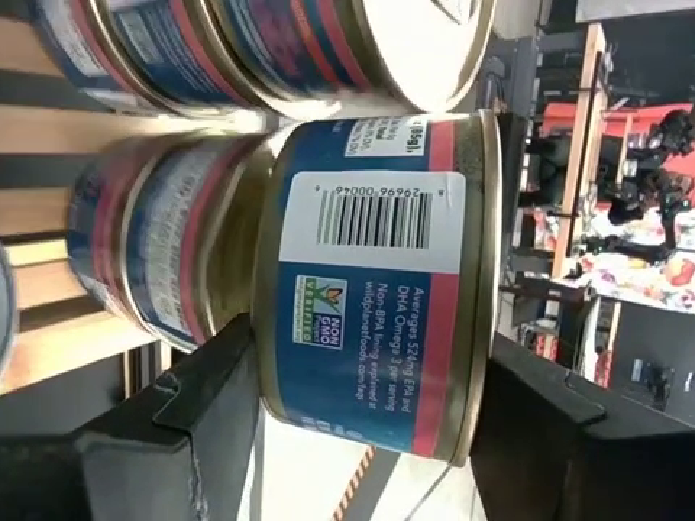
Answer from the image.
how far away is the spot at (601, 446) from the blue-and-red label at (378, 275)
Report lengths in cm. approx. 4.2cm
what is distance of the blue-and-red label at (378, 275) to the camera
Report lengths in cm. approx. 8.6cm
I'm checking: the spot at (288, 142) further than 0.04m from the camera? yes
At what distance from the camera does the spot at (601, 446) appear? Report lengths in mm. approx. 57mm
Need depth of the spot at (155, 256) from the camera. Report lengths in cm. approx. 13.3cm
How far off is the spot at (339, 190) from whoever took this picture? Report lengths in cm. approx. 9.2cm
